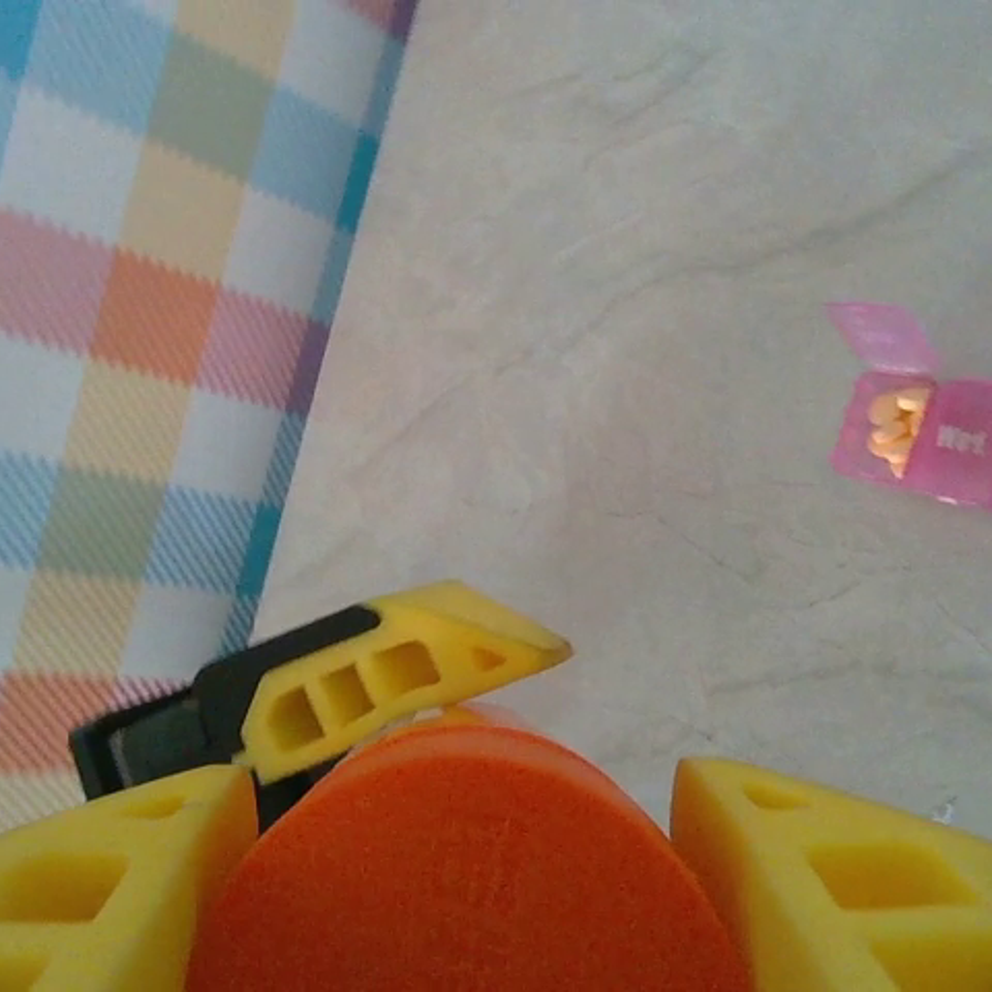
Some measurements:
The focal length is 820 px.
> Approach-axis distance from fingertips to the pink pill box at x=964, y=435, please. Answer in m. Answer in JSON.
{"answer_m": 0.177}
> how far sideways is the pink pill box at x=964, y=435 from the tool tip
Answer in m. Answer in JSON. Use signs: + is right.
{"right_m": 0.169}
